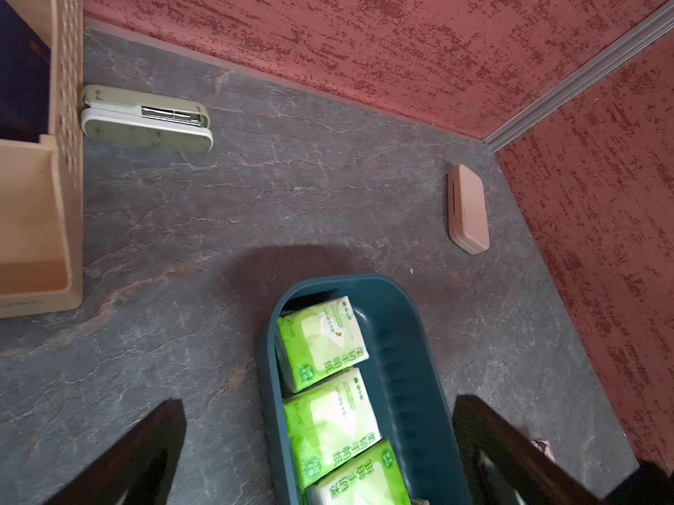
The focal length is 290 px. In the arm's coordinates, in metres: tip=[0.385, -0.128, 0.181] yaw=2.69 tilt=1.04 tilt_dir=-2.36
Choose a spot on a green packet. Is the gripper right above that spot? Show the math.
Green packet: pixel (332, 426)
Going straight down, the gripper lands at: (213, 409)
Gap right in the picture ≈ 0.075 m
Gap up in the picture ≈ -0.010 m
Picture right, in the arm's axes = (cos(yaw), sin(yaw)) = (cos(2.69), sin(2.69)) = (-0.900, 0.436)
Picture up, in the arm's axes = (-sin(yaw), cos(yaw)) = (-0.436, -0.900)
Move = gap right × picture right + gap up × picture up = 0.075 × (-0.900, 0.436) + (-0.010) × (-0.436, -0.900) = (-0.063, 0.042) m
Target = tip + move = (0.385, -0.128) + (-0.063, 0.042) = (0.322, -0.086) m
Length of the move = √((-0.063)² + 0.042²) = 0.076 m
Lined up (within 0.02 m)? 0.076 ≥ 0.02, so no
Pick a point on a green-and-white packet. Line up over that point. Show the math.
Green-and-white packet: pixel (366, 482)
Going straight down, the gripper lands at: (213, 409)
Gap right in the picture ≈ 0.103 m
Gap up in the picture ≈ -0.045 m
Picture right, in the arm's axes = (cos(yaw), sin(yaw)) = (cos(2.69), sin(2.69)) = (-0.900, 0.436)
Picture up, in the arm's axes = (-sin(yaw), cos(yaw)) = (-0.436, -0.900)
Move = gap right × picture right + gap up × picture up = 0.103 × (-0.900, 0.436) + (-0.045) × (-0.436, -0.900) = (-0.073, 0.085) m
Target = tip + move = (0.385, -0.128) + (-0.073, 0.085) = (0.312, -0.043) m
Length of the move = √((-0.073)² + 0.085²) = 0.112 m
Lined up before moving (within 0.02 m)? 0.112 ≥ 0.02, so no
